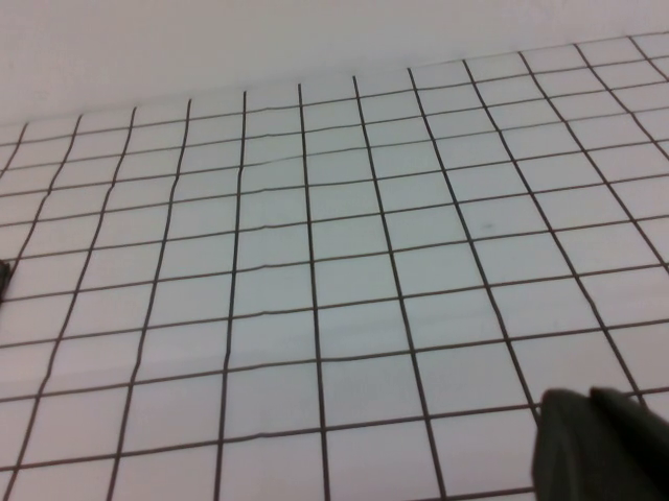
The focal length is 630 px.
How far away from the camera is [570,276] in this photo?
40.1cm

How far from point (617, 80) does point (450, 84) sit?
14.5cm

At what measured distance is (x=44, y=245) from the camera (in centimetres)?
43.5

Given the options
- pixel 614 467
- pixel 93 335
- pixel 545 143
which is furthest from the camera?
pixel 545 143

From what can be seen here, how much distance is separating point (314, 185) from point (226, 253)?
0.325ft

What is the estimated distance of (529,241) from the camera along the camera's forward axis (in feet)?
1.398

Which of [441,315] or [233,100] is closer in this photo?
[441,315]

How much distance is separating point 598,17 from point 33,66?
51.0 centimetres

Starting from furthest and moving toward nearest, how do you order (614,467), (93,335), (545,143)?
(545,143)
(93,335)
(614,467)

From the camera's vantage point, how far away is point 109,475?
301 mm

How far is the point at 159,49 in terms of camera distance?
0.555 meters

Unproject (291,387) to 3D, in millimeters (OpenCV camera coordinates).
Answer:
(-22, 66, 335)

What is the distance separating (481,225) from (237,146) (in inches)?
8.25

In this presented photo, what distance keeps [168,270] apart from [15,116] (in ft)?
0.921

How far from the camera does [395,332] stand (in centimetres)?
36.9

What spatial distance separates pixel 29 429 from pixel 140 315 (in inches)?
3.35

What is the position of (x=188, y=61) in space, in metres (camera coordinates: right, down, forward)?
(-0.127, -0.180, 0.565)

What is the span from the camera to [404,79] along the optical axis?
0.596m

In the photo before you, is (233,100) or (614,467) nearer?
(614,467)

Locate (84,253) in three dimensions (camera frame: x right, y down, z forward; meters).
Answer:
(-0.167, -0.007, 0.428)

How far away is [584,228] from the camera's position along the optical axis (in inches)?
17.00

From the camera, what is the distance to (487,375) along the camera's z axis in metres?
0.345

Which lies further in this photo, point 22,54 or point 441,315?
point 22,54
